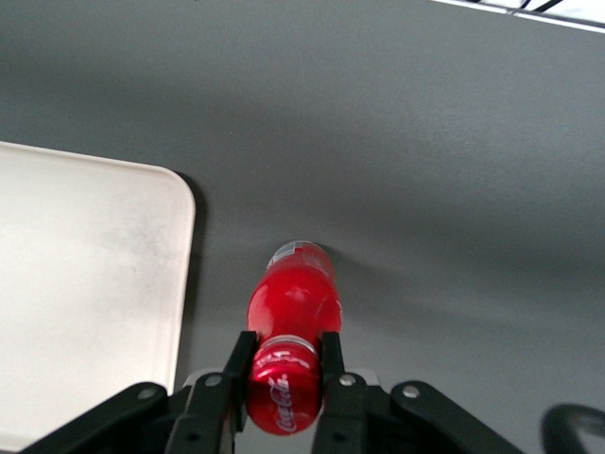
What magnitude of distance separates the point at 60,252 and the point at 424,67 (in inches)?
13.71

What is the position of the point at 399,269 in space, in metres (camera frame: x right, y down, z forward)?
(0.080, 0.036, 0.317)

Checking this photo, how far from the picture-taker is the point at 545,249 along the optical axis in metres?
0.317

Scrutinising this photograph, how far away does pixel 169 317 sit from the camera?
1.045ft

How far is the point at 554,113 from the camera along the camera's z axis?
12.06 inches

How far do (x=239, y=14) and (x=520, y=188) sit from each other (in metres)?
0.278

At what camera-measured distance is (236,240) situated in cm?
31.4

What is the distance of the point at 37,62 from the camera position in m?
0.298

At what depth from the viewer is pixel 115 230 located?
0.311 meters

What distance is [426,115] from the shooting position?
0.305 metres

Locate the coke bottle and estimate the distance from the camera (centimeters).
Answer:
(292, 312), 16.0 centimeters

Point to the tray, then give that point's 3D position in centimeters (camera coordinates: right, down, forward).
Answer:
(76, 284), at (-20.1, 5.0, 31.5)

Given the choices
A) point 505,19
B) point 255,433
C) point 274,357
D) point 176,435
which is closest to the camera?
point 176,435

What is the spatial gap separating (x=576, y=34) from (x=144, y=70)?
36.0cm

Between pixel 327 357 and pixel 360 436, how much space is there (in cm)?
4.7

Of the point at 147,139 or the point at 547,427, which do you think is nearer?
the point at 147,139

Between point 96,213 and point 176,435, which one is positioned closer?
point 176,435

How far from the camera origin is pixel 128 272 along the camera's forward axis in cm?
31.5

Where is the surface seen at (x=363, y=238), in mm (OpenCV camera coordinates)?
(49, 10, 315)
